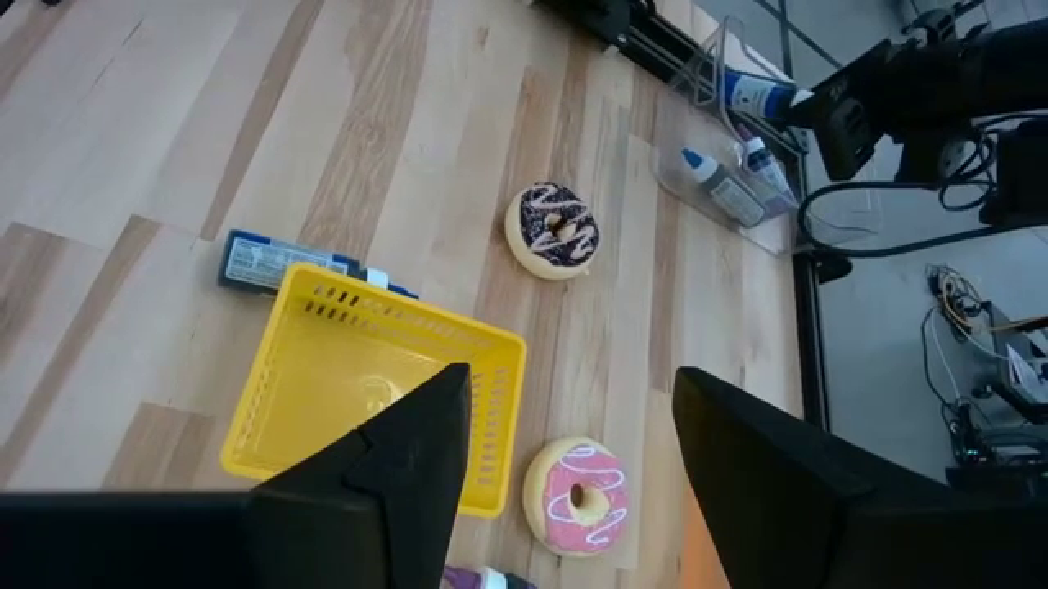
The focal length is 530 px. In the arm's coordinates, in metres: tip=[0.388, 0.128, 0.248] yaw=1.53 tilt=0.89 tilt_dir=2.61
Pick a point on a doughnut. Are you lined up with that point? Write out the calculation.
Doughnut: at (577, 499)
Spot straight below the gripper: (320, 472)
Error right in the picture ≈ 0.179 m
Error up in the picture ≈ -0.012 m
Picture right, in the arm's axes = (cos(yaw), sin(yaw)) = (cos(1.53), sin(1.53)) = (0.041, 0.999)
Picture up, in the arm's axes = (-sin(yaw), cos(yaw)) = (-0.999, 0.041)
Move = error right · picture right + error up · picture up = 0.179 · (0.041, 0.999) + (-0.012) · (-0.999, 0.041) = (0.019, 0.178) m
Target = tip + move = (0.388, 0.128) + (0.019, 0.178) = (0.407, 0.306) m
Length of the move = √(0.019² + 0.178²) = 0.179 m
Lined up (within 0.02 m)? 0.179 ≥ 0.02, so no
